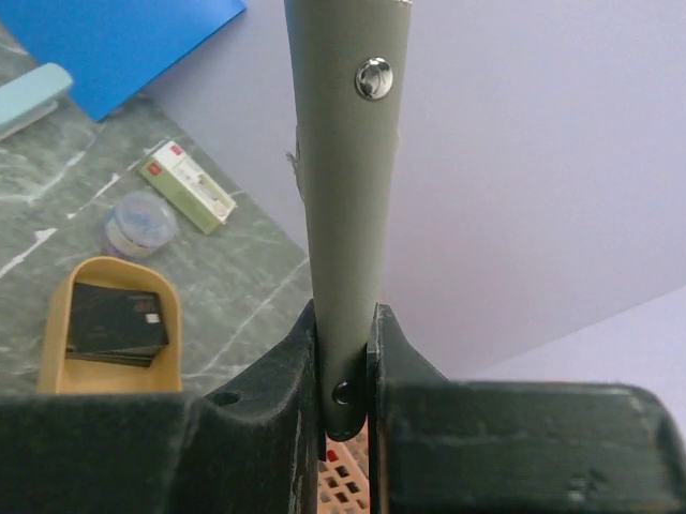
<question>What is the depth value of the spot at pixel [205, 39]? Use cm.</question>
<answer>56 cm</answer>
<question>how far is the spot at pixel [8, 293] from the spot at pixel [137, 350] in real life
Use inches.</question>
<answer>4 in</answer>
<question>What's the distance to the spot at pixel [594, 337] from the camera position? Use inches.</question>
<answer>29 in</answer>
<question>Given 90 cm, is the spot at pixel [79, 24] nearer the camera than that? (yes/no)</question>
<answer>yes</answer>
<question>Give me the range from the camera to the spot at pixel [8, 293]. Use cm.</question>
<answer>39 cm</answer>
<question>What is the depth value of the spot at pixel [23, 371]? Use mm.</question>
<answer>371 mm</answer>
